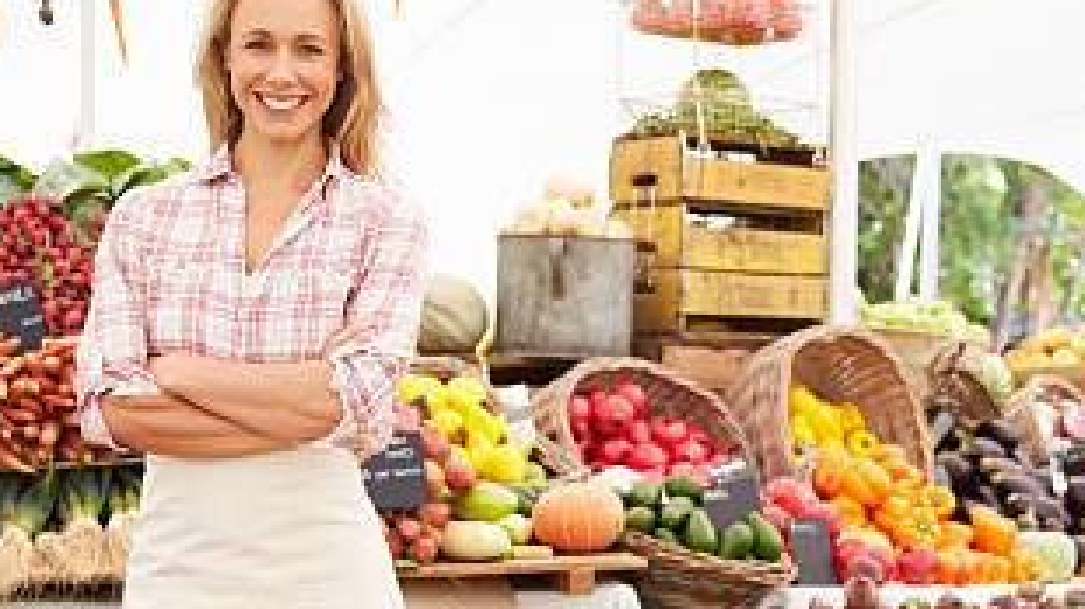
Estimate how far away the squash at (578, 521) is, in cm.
453.9
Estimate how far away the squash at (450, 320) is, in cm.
578.7
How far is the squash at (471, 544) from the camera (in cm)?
439.1
